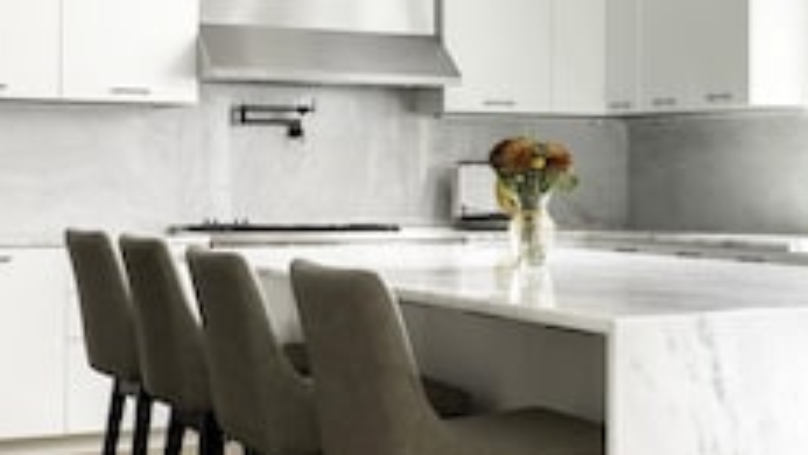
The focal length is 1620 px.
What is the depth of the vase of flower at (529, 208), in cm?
381.0
